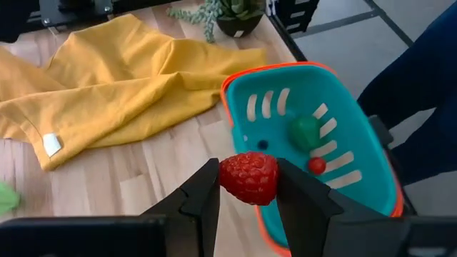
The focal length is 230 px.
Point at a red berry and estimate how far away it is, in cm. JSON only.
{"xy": [248, 177], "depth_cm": 9.5}
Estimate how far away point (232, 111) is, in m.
0.277
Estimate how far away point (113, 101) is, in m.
0.366
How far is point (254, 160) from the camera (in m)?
0.100
